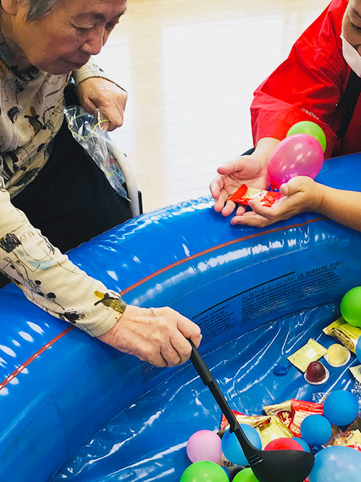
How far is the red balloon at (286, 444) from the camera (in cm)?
136.9
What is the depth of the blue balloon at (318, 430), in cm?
142.5
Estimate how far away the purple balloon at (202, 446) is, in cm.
140.2
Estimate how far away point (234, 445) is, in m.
1.38
